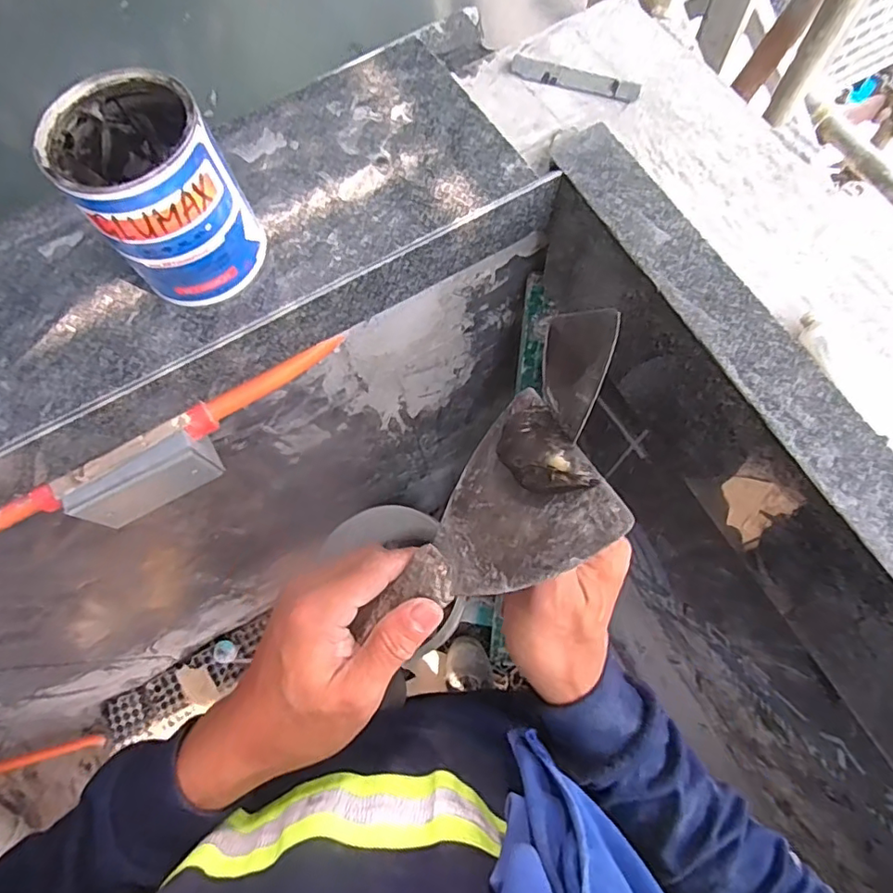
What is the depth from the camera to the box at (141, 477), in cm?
50.7
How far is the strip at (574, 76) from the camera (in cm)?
51.5
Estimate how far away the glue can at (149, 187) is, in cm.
39.6
